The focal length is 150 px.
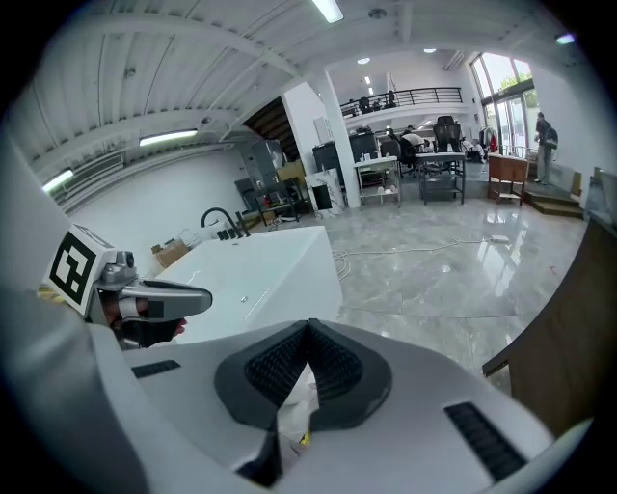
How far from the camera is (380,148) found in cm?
202.5

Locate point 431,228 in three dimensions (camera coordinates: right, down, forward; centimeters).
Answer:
(134.5, -23.5, 132.0)

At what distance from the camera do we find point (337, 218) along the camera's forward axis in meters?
2.365

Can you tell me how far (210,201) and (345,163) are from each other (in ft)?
12.121

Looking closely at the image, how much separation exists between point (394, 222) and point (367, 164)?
0.997 metres

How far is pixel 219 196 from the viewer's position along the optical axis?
12.522ft

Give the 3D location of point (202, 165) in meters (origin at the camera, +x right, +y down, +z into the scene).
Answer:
(-3.022, -2.404, 3.295)

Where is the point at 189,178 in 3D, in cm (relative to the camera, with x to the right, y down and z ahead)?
(-320.8, -192.6, 305.0)

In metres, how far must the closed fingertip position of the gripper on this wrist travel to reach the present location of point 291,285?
0.378

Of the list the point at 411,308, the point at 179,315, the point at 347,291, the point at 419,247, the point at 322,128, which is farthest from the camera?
the point at 322,128

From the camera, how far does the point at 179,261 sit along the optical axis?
1.171m

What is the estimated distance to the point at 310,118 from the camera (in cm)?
285.3

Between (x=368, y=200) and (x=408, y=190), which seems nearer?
(x=408, y=190)

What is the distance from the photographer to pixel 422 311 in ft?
2.244

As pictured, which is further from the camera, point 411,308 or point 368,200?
point 368,200

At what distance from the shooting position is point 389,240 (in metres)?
1.382

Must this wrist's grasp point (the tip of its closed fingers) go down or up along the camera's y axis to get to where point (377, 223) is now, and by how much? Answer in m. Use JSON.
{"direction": "up", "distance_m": 0.395}

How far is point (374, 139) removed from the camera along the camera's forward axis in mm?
2069

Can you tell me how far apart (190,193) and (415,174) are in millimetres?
5378

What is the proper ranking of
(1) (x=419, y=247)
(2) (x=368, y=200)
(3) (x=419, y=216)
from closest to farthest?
1. (1) (x=419, y=247)
2. (3) (x=419, y=216)
3. (2) (x=368, y=200)

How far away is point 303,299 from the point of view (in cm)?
53.7

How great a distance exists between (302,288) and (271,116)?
4.210 m

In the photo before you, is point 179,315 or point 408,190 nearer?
point 179,315

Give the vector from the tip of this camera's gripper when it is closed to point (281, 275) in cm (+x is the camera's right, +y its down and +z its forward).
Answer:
(-7.8, 2.9, 34.9)

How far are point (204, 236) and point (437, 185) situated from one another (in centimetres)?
527.4

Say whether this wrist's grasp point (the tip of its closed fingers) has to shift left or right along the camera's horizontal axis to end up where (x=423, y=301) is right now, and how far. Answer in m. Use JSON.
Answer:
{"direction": "right", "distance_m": 0.707}

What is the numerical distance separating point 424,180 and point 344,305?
92.62 inches
